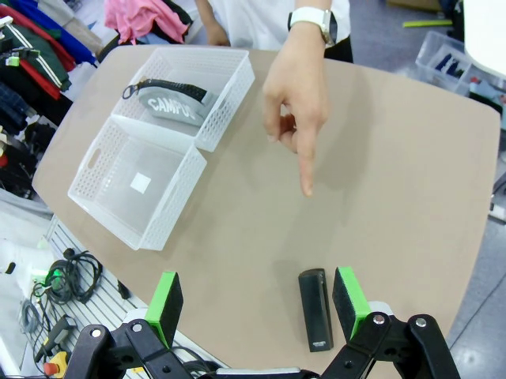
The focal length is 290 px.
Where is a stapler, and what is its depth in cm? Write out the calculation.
Location: (315, 310)
Opposite edges: (303, 311), (329, 308)
Apparent size = sqrt((329 - 303)^2 + (311 - 308)^2) = 26 px
Actual size ≈ 3.4 cm
Depth = focal length * actual size / apparent size = 290 * 3.4 / 26 = 37.9 cm
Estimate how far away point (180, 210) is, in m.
0.528
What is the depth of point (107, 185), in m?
0.629
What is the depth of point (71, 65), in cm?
159.9
